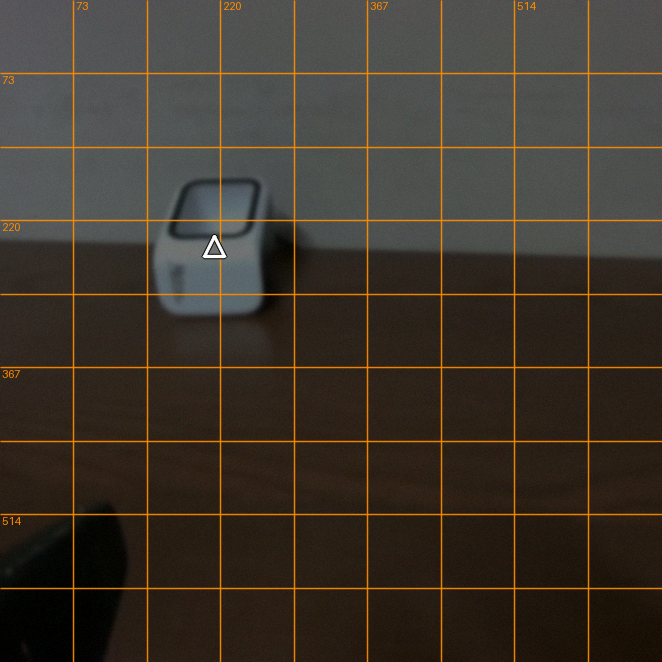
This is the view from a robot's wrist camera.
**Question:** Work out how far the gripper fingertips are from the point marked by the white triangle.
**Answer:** 418 millimetres.

